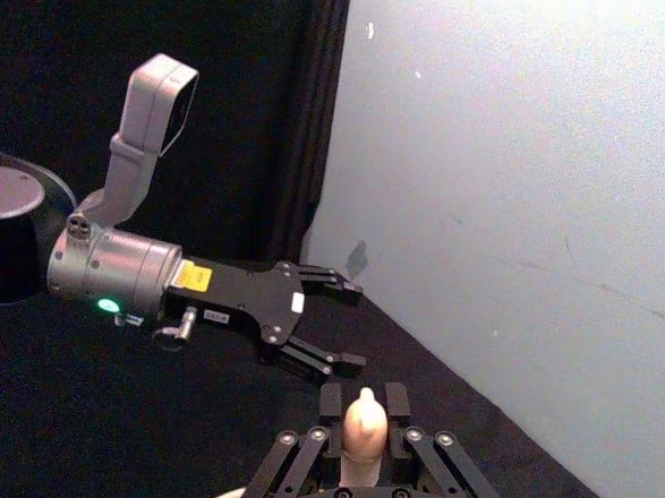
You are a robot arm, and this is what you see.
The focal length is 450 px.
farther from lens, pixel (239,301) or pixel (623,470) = Pixel (623,470).
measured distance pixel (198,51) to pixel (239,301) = 70 cm.
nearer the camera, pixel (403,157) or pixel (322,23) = Pixel (403,157).
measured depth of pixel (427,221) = 65 cm.
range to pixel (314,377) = 30 cm.
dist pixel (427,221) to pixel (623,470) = 38 cm.
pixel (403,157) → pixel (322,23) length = 38 cm.
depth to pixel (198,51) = 86 cm.
